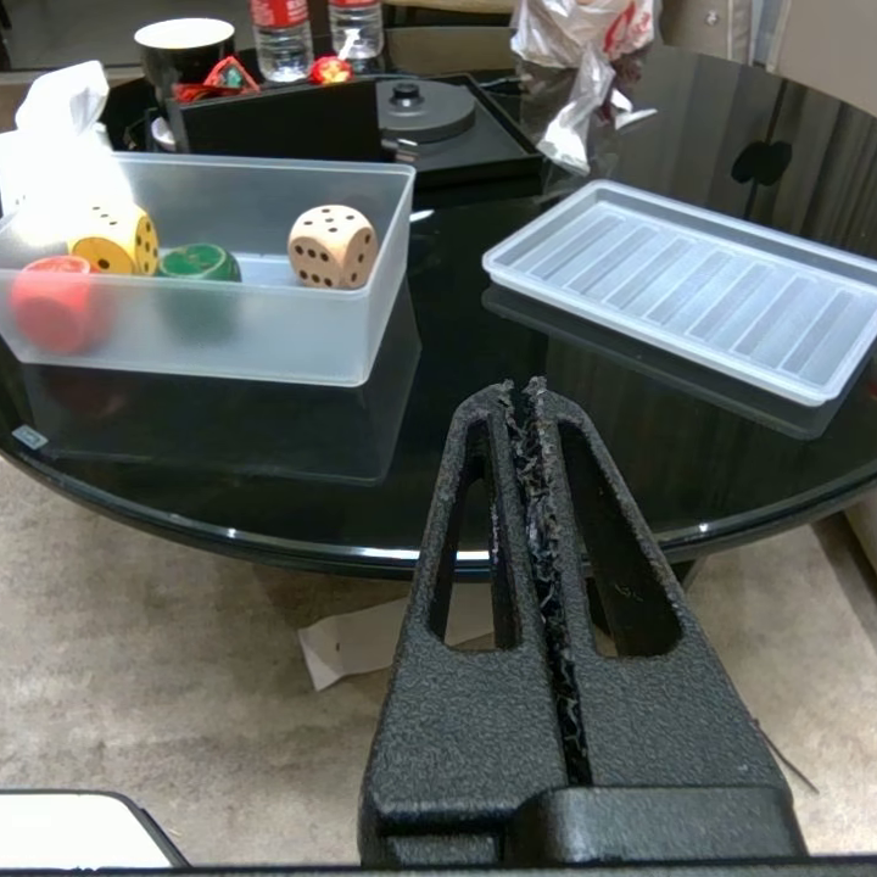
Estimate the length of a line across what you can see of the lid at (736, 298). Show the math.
Physical size ≈ 26.4 cm
Edge pixels: (523, 227), (871, 343)
Size in pixels = sqrt((871 - 523)^2 + (343 - 227)^2) = 367 px
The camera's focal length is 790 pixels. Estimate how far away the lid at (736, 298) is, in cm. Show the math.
Distance = focal length * physical size / size in pixels = 790 * 26.4 / 367 = 56.8 cm
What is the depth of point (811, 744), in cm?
75.6
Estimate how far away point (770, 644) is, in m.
0.836
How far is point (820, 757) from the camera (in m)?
0.745
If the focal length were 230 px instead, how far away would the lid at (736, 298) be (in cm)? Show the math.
Distance = focal length * physical size / size in pixels = 230 * 26.4 / 367 = 16.5 cm
